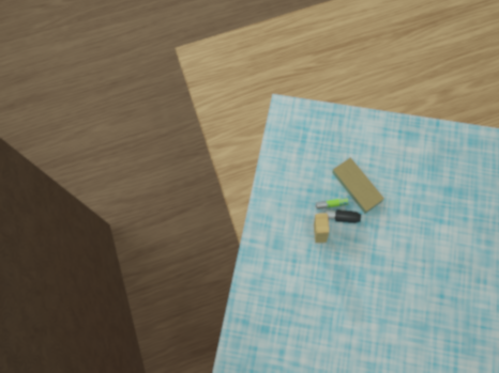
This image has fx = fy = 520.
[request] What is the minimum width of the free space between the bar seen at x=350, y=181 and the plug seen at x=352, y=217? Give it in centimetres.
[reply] 0.6
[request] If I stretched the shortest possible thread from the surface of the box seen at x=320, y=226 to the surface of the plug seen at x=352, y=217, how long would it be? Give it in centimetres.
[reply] 0.6
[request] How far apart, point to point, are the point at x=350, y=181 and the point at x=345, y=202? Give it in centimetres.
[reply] 3.0
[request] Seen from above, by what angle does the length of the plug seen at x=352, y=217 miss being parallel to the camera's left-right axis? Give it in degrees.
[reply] 7
